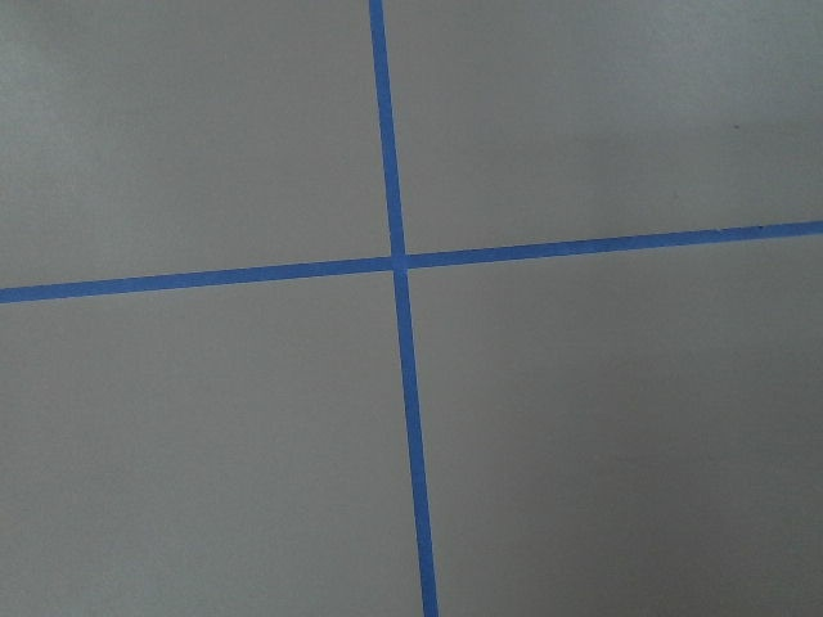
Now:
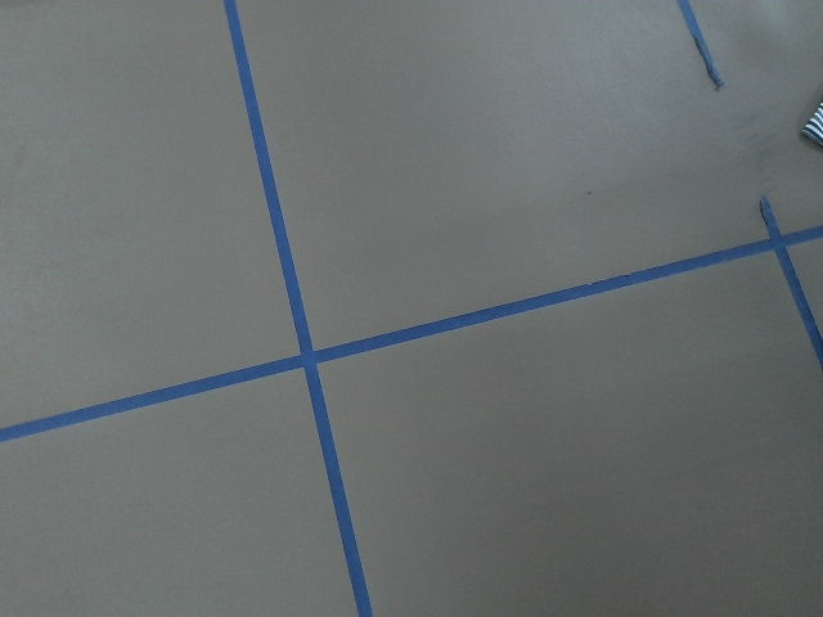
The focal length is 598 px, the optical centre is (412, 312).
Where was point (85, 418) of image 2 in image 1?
[154, 287]
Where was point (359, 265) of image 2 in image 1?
[468, 168]
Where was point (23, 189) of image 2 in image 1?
[108, 23]
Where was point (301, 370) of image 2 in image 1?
[390, 273]
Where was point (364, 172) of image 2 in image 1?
[489, 63]
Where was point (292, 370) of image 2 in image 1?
[380, 272]
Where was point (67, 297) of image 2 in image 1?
[146, 152]
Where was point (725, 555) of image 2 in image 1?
[805, 538]
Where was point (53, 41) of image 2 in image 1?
out of view
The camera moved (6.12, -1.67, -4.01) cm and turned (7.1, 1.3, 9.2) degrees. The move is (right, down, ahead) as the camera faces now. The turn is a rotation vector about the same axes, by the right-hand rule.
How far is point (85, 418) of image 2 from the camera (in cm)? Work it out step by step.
Same point in image 1: (154, 287)
Lens distortion: small
With the camera's turn undone = (154, 287) rotated by (-7.1, -1.3, -9.2) degrees = (141, 405)
Shift in x = 141 − 85 = 56 px
Pixels from centre = 141 − 412 = -271 px
Depth = (focal length × move right − pixels from centre × move ahead) / shift = (598 × 6.12 − (-271) × (-4.01)) / 56 = (3659.76 − 1086.71) / 56 = 2573.05 / 56 = 45.9 cm
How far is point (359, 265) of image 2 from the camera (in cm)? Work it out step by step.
Same point in image 1: (468, 168)
Lens distortion: small
With the camera's turn undone = (468, 168) rotated by (-7.1, -1.3, -9.2) degrees = (436, 239)
Shift in x = 436 − 359 = 77 px
Pixels from centre = 436 − 412 = 24 px
Depth = (focal length × move right − pixels from centre × move ahead) / shift = (598 × 6.12 − 24 × (-4.01)) / 77 = (3659.76 − (-96.24)) / 77 = 3756 / 77 = 48.8 cm
